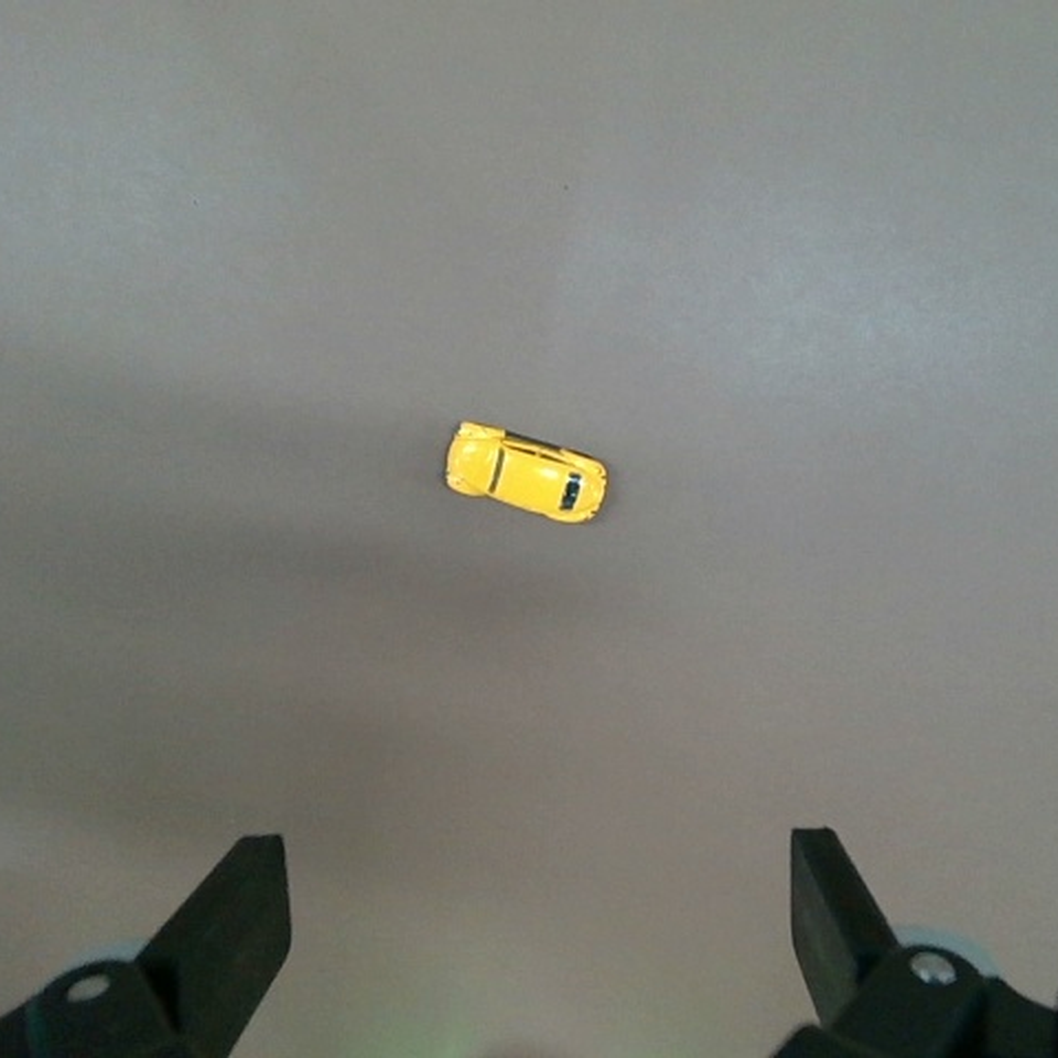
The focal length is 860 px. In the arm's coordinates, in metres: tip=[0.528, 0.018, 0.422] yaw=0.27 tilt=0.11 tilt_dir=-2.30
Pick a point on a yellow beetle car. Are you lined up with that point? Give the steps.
Yellow beetle car: at (545, 479)
Going straight down, the gripper lands at: (635, 509)
Offset right in the image ≈ -0.055 m
Offset up in the image ≈ 0.026 m
Image right, in the arm's axes = (cos(yaw), sin(yaw)) = (cos(0.27), sin(0.27)) = (0.964, 0.267)
Image up, in the arm's axes = (-sin(yaw), cos(yaw)) = (-0.267, 0.964)
Move = offset right * image right + offset up * image up = -0.055 * (0.964, 0.267) + 0.026 * (-0.267, 0.964) = (-0.060, 0.010) m
New position = tip + move = (0.528, 0.018) + (-0.060, 0.010) = (0.468, 0.028) m
Length of the move = sqrt((-0.060)^2 + 0.010^2) = 0.061 m
Lined up (within 0.02 m)? 0.061 >= 0.02, so no
